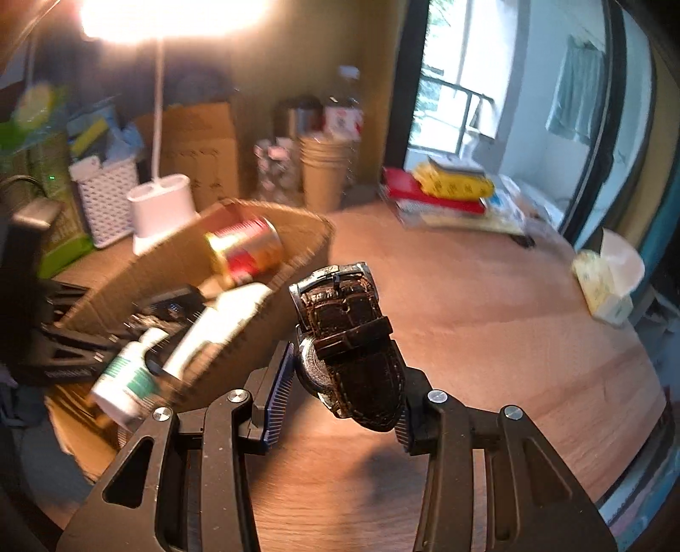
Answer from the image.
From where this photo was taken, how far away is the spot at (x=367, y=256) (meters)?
0.313 m
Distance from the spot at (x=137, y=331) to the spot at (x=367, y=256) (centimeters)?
25.6 cm
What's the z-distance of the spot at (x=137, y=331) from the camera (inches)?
6.3 in
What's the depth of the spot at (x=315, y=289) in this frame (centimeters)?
10.7 cm
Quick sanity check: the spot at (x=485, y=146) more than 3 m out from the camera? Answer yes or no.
no
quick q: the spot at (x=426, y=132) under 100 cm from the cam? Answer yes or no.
no
